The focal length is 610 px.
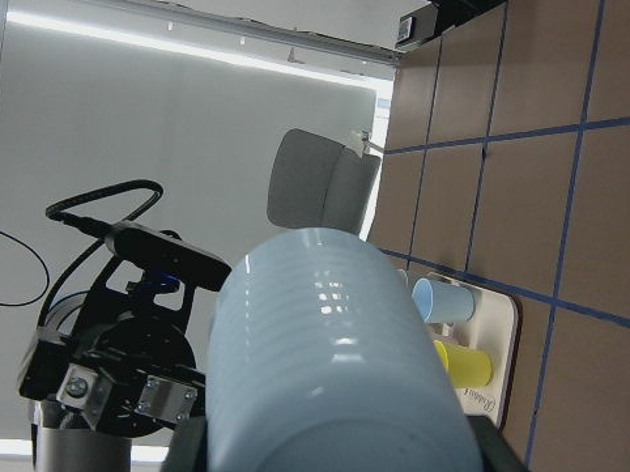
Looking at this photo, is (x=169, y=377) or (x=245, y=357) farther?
(x=169, y=377)

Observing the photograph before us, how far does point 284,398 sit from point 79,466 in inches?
15.98

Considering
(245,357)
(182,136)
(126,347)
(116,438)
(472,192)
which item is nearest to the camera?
(245,357)

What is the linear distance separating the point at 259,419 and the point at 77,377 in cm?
22.1

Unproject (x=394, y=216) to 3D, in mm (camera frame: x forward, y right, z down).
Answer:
(1402, 181, -45)

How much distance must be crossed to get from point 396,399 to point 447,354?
0.855 metres

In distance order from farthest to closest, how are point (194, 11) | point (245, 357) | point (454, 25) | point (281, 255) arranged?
point (194, 11) > point (454, 25) > point (281, 255) > point (245, 357)

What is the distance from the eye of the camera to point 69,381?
0.306 meters

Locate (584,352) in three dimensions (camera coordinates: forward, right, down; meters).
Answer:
(0.772, 0.335, 0.145)

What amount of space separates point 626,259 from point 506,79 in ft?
1.363

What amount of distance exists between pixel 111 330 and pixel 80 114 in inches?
78.99

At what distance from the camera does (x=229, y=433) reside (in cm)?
12.0

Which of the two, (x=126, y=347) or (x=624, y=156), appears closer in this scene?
(x=126, y=347)

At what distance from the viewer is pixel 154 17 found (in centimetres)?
133.7

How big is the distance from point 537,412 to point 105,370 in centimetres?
69.6

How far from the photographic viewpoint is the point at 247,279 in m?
0.173

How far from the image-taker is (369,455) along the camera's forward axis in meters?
0.117

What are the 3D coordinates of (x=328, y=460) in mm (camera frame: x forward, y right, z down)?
(117, 3, 43)

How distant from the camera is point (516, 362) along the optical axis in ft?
2.952

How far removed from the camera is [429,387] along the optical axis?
12.2 cm

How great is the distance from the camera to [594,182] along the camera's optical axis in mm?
792

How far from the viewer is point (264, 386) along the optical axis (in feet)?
0.403

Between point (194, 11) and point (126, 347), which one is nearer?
point (126, 347)
